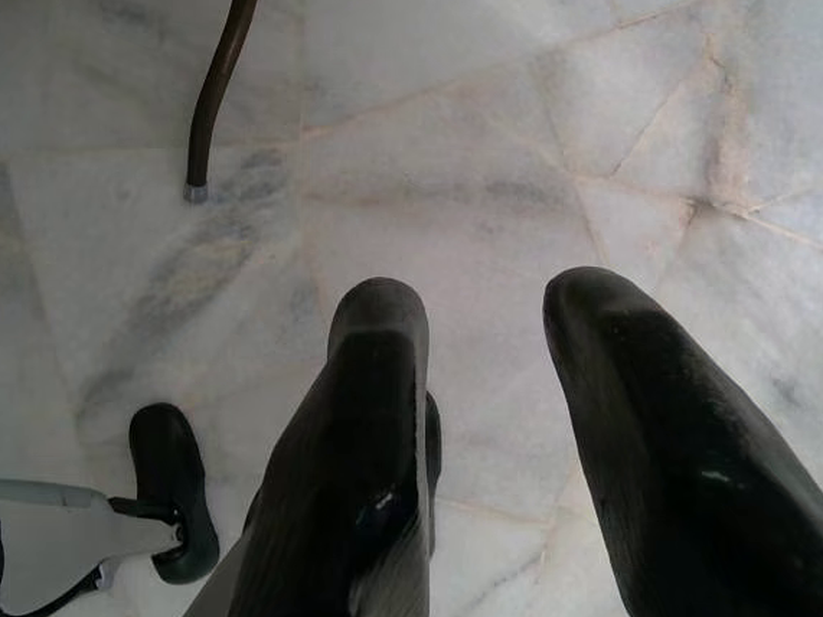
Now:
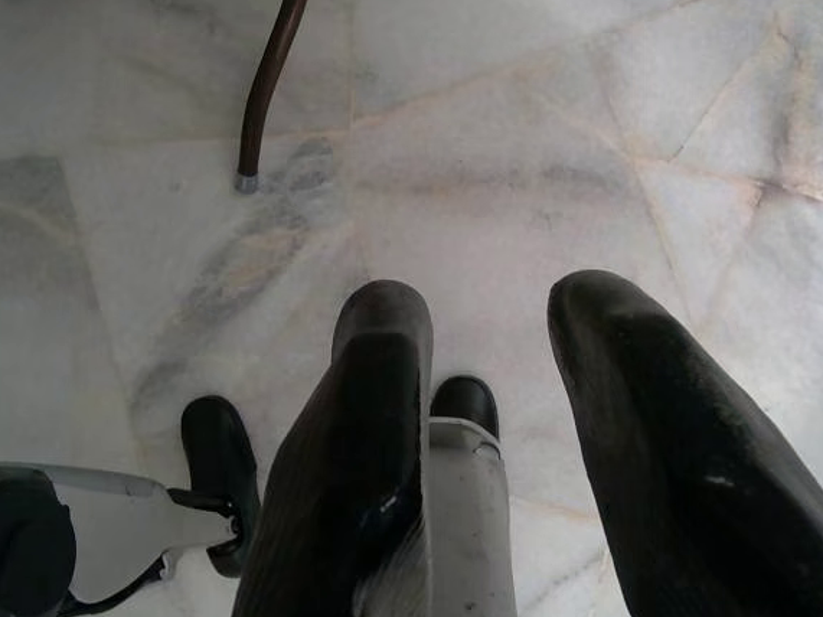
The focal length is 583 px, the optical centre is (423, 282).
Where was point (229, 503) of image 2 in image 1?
[175, 511]
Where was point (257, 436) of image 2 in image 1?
[205, 443]
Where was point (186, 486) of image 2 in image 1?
[132, 494]
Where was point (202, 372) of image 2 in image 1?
[150, 380]
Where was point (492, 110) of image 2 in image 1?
[438, 125]
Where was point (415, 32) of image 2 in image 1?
[365, 47]
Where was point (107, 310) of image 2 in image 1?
[53, 318]
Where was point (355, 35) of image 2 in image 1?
[305, 48]
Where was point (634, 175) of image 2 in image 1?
[574, 191]
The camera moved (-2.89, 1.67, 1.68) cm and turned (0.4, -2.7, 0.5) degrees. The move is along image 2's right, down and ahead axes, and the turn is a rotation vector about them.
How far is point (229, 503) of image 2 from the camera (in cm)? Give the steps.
In image 1: (175, 511)
Lens distortion: small
Without the rotation = (175, 511) rotated by (-0.4, 2.7, -0.5) degrees = (208, 513)
Parallax in x = 208 − 229 = -21 px
Pixels from centre = 208 − 423 = -215 px
Depth = (focal length × move right − pixels from centre × move ahead) / parallax = (583 × (-2.89) − (-215) × 1.68) / (-21) = (-1684.87 − (-361.2)) / (-21) = -1323.67 / (-21) = 63.0 cm
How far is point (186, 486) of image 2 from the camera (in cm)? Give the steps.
In image 1: (132, 494)
Lens distortion: small
Without the rotation = (132, 494) rotated by (-0.4, 2.7, -0.5) degrees = (167, 496)
Parallax in x = 167 − 186 = -19 px
Pixels from centre = 167 − 423 = -256 px
Depth = (focal length × move right − pixels from centre × move ahead) / parallax = (583 × (-2.89) − (-256) × 1.68) / (-19) = (-1684.87 − (-430.08)) / (-19) = -1254.79 / (-19) = 66.0 cm
